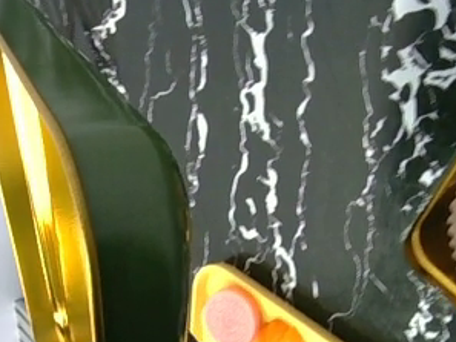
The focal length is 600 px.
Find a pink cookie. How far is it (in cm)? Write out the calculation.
Position in the image: (231, 313)
Opposite edges: (211, 296), (252, 337)
Size in the image = sqrt((252 - 211)**2 + (337 - 296)**2) = 58 px
Actual size ~ 4.2 cm
Distance from the camera = focal length * actual size / size in the image = 600 * 4.2 / 58 = 43.4 cm
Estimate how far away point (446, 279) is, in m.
0.247
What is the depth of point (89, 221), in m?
0.084
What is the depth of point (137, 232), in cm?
8.6
